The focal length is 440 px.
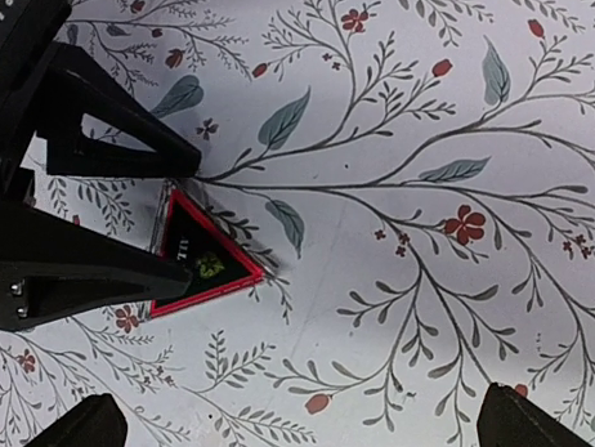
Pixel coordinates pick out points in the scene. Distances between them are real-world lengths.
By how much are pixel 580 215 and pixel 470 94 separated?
6.8cm

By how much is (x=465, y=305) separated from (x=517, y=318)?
22 millimetres

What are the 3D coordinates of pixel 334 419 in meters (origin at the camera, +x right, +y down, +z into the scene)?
(0.015, 0.082, 0.171)

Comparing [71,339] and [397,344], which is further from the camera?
[71,339]

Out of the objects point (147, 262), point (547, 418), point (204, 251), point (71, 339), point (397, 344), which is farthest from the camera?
point (71, 339)

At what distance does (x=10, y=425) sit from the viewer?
0.23m

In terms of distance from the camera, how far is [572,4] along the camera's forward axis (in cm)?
15.9

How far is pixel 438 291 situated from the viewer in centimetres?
16.6

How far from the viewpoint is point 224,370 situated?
0.614 feet

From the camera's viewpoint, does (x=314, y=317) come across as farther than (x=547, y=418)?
Yes

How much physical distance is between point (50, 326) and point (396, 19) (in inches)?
9.62

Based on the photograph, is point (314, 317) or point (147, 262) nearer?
point (147, 262)

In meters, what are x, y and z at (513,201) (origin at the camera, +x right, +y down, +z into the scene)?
(0.086, -0.008, 0.161)

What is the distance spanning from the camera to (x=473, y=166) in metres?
0.17

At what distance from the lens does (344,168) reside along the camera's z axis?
18.3cm

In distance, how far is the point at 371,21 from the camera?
187 mm

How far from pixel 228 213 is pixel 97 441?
12.3 centimetres

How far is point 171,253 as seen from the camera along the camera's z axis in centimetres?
19.8

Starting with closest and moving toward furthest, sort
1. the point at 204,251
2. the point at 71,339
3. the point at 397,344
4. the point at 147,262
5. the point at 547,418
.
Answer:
the point at 547,418, the point at 147,262, the point at 397,344, the point at 204,251, the point at 71,339

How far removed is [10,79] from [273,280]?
128 millimetres

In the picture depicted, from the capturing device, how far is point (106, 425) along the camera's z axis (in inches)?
3.72

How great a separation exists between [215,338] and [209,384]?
22 mm

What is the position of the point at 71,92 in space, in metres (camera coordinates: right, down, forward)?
(-0.093, -0.053, 0.159)
